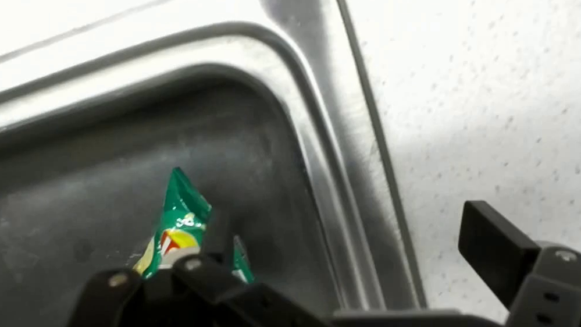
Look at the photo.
If you stretched a string from point (232, 41) straight to point (53, 89), how long would it be? Use metres.
About 0.115 meters.
Can you measure point (225, 138) to point (489, 39)? Use metres.
About 0.223 meters.
Compute the depth of point (136, 57) in camera coordinates. Use metres.
About 0.253 meters.
Depth reading at point (232, 41)? Use metres.
About 0.253 meters.
Compute the depth of point (313, 73) in camera coordinates. Use metres.
About 0.252 meters.
